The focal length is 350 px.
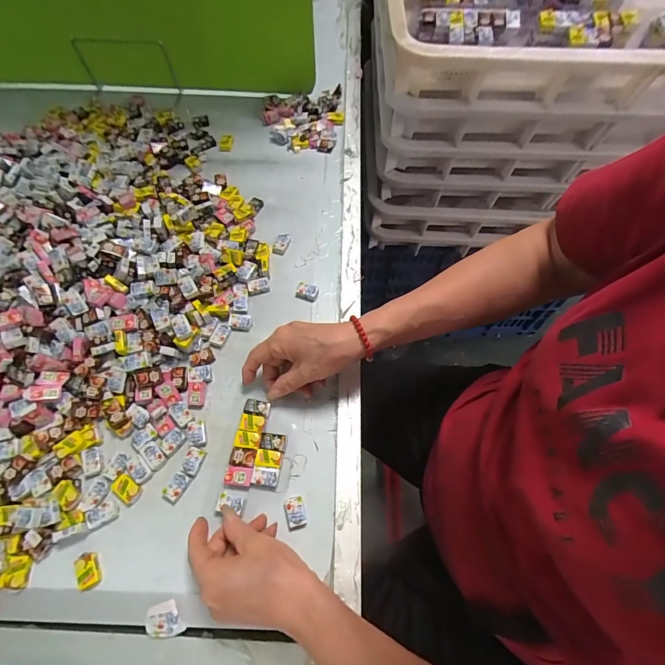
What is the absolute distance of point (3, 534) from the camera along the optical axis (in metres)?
0.306

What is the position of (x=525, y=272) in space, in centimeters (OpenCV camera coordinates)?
(17.8, -5.3, 33.6)

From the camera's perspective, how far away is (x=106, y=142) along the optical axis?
0.552 meters

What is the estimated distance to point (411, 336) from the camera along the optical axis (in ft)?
1.161

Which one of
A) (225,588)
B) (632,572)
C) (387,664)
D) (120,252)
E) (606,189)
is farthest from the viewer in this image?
(120,252)

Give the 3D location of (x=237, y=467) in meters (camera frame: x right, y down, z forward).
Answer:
(-0.095, 0.135, 0.337)

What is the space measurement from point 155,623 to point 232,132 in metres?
0.652

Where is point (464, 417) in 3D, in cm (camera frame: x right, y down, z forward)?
(14.1, 9.4, 37.5)

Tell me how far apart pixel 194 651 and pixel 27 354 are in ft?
1.085

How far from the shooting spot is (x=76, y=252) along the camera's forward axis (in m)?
0.401

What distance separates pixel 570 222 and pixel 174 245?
425 millimetres

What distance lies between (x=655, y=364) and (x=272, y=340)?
10.84 inches

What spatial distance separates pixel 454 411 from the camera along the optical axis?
0.399 m

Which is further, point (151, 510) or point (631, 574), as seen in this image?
point (151, 510)

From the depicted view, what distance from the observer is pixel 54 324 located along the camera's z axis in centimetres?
37.6

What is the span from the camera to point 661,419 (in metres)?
0.180

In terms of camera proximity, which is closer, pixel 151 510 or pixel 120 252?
pixel 151 510

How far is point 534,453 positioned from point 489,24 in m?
0.523

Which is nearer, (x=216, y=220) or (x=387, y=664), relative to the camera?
(x=387, y=664)

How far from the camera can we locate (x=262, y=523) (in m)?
0.311

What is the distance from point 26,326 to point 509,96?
2.177ft

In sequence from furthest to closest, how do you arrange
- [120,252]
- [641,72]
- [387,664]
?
[641,72], [120,252], [387,664]

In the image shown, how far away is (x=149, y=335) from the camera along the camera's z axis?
0.381m
